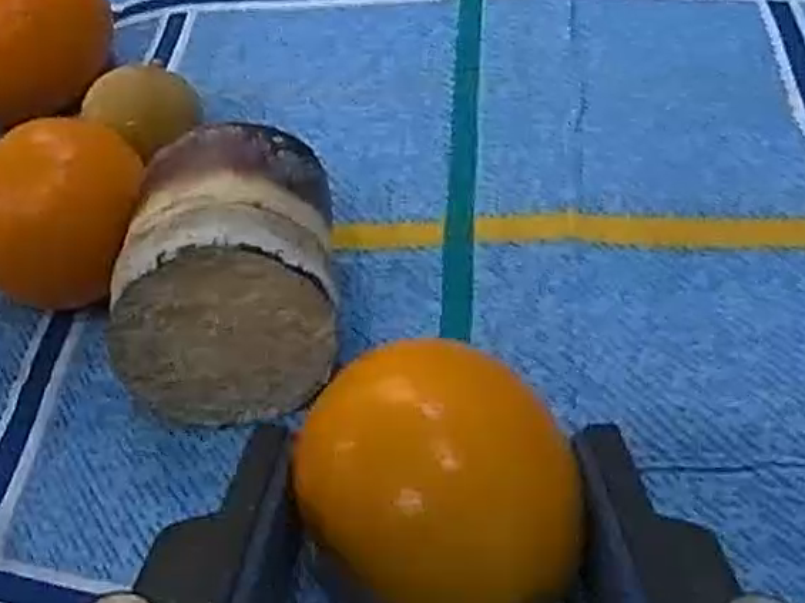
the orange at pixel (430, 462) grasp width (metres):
0.040
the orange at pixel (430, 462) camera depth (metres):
0.100
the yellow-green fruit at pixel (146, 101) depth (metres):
0.172
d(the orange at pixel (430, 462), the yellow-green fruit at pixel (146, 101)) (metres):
0.107
